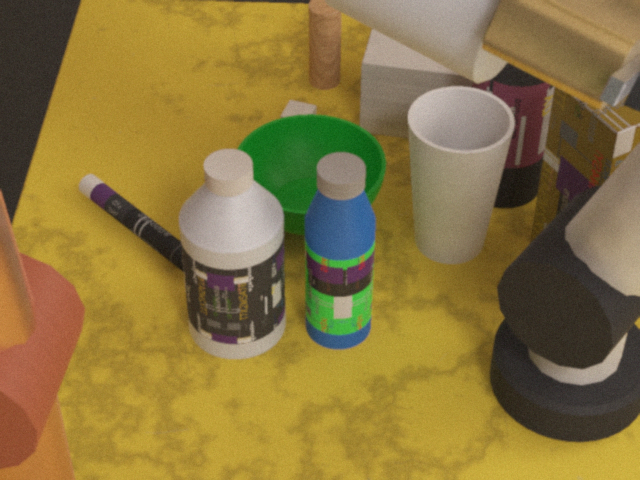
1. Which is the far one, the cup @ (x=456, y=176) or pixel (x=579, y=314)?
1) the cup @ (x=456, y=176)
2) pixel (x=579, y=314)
1) the cup @ (x=456, y=176)
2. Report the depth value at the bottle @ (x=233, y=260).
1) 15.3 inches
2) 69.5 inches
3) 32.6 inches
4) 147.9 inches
3) 32.6 inches
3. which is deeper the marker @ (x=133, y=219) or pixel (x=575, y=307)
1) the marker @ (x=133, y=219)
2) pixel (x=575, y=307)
1) the marker @ (x=133, y=219)
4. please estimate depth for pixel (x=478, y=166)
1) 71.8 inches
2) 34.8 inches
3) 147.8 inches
2) 34.8 inches
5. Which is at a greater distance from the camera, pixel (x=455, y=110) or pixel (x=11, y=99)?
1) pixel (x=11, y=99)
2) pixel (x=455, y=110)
1) pixel (x=11, y=99)
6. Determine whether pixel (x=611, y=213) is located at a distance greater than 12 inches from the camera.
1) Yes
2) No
1) Yes
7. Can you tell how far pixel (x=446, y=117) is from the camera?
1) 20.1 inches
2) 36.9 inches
2) 36.9 inches
